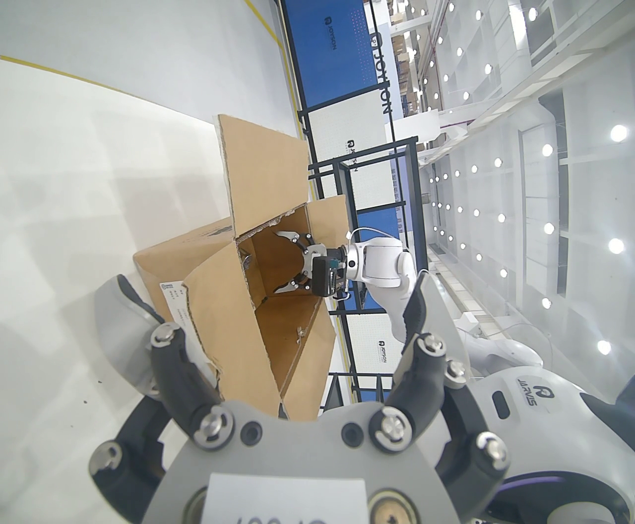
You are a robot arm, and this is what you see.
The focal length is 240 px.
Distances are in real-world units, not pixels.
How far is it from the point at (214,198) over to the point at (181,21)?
Estimated: 158.3 centimeters.

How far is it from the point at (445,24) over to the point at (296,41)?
Estimated: 360.1 centimeters.

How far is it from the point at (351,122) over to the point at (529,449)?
Estimated: 340.2 centimeters.

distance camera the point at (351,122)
Roughly 298.2 centimeters from the viewpoint.

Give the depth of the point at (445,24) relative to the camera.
It's about 411.9 centimeters away.

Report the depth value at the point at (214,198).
Approximately 47.6 centimeters.

